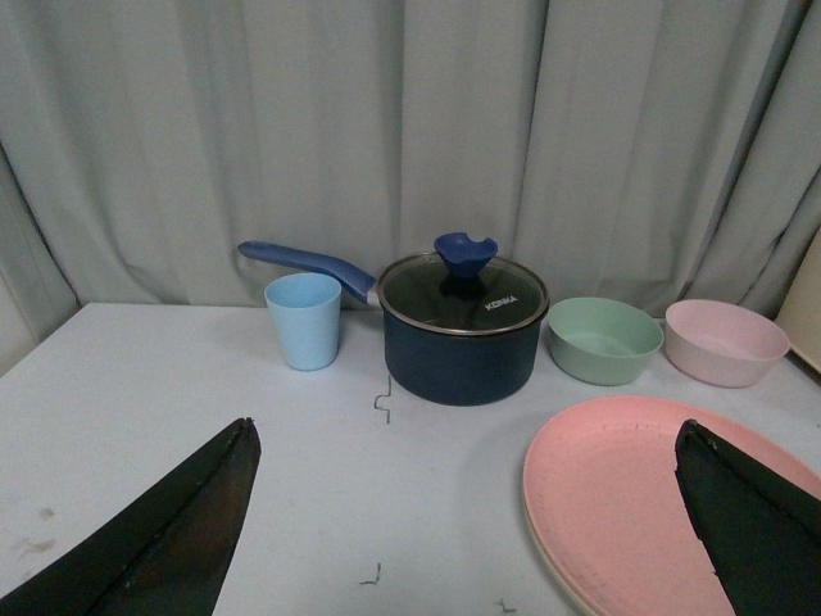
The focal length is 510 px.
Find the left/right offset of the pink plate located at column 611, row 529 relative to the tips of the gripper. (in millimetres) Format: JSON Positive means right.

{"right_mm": 138}

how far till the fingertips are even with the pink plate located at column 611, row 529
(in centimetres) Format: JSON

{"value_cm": 16.5}

